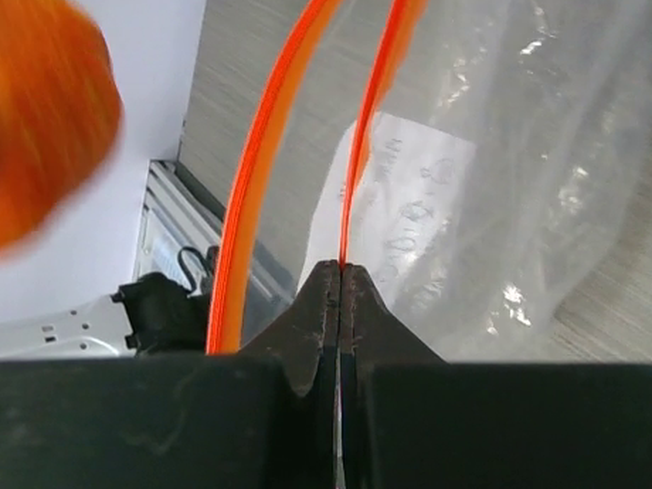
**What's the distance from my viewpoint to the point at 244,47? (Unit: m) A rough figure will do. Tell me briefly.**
Close to 0.60 m.

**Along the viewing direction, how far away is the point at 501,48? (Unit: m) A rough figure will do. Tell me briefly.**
Looks like 0.36 m.

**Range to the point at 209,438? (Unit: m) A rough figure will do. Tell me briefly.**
Roughly 0.03 m.

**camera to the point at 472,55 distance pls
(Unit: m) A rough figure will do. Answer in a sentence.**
The camera is 0.37 m from the point at 472,55.

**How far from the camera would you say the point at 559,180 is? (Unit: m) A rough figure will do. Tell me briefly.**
0.34 m or so.

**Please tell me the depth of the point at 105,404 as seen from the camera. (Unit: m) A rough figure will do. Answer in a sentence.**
The point at 105,404 sits about 0.03 m away.

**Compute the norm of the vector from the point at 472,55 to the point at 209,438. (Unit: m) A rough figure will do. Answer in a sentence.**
They're about 0.38 m apart.

